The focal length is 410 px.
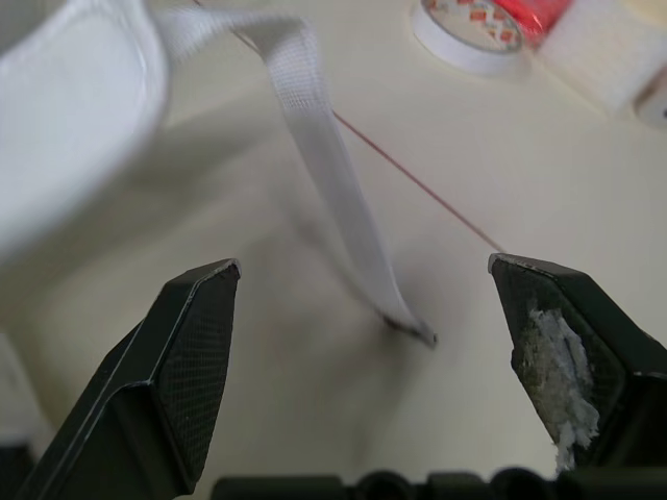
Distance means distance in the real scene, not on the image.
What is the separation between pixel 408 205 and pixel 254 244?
8.7 centimetres

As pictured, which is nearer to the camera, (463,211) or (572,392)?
(572,392)

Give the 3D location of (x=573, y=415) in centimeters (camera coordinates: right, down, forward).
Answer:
(4.1, 2.7, 6.8)

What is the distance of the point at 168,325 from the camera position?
67mm

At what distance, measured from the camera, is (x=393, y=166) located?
8.99 inches

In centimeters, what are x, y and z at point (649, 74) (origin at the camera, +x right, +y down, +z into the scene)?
(23.8, -13.6, 29.6)

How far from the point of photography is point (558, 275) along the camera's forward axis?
0.249 feet

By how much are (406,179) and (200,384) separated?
0.18 metres

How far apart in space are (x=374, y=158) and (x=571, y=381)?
0.574 feet

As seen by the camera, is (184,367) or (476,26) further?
(476,26)

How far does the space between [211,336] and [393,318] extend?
0.11 m

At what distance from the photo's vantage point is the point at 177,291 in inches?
2.97

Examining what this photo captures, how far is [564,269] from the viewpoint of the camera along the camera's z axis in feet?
0.26

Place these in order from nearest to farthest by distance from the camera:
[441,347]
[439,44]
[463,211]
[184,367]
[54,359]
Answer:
[184,367]
[54,359]
[441,347]
[463,211]
[439,44]

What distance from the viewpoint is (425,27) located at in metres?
0.30

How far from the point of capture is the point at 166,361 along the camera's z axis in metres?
0.06

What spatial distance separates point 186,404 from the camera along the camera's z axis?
6.8cm

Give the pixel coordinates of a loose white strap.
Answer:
(335, 176)
